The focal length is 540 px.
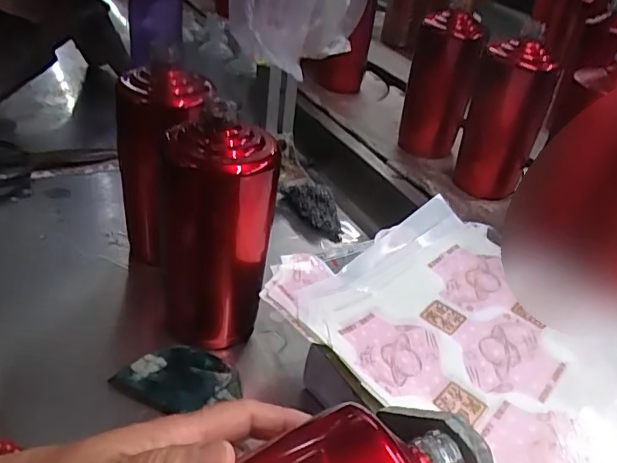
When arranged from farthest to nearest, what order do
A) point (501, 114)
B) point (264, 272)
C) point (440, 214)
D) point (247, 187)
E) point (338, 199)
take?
point (338, 199), point (501, 114), point (440, 214), point (264, 272), point (247, 187)

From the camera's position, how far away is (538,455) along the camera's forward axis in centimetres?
33.7

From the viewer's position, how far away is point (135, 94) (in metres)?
0.444

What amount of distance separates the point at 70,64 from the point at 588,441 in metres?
0.905

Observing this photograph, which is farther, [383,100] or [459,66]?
[383,100]

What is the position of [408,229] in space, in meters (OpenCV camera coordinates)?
(0.092, -0.002, 0.498)

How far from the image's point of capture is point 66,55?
0.915 m

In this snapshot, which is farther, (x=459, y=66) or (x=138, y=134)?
(x=459, y=66)

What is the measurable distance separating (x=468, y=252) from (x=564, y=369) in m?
0.140

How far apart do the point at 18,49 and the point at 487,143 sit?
2.323 feet

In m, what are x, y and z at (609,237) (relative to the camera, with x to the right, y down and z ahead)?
(0.362, 0.007, 0.651)

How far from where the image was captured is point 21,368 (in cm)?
60.9

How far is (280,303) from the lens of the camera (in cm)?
38.3

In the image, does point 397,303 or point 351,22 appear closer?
point 397,303

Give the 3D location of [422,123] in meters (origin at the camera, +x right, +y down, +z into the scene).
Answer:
(0.159, -0.151, 0.754)

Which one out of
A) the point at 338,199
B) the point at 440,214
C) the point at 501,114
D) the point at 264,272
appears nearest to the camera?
the point at 264,272

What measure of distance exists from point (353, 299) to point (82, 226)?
306 millimetres

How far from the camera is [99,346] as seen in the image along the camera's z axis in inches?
23.38

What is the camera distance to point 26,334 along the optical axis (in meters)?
0.603

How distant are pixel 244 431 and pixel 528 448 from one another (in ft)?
0.619

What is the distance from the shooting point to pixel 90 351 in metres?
0.598

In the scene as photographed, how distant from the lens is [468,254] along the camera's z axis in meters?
0.502

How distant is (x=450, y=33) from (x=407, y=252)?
351 mm
